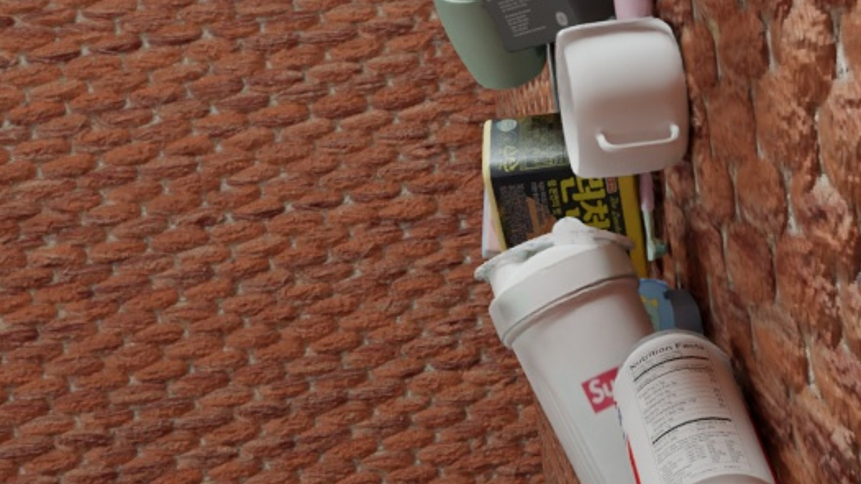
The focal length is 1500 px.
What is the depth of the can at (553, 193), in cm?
107.0
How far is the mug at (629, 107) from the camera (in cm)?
90.2
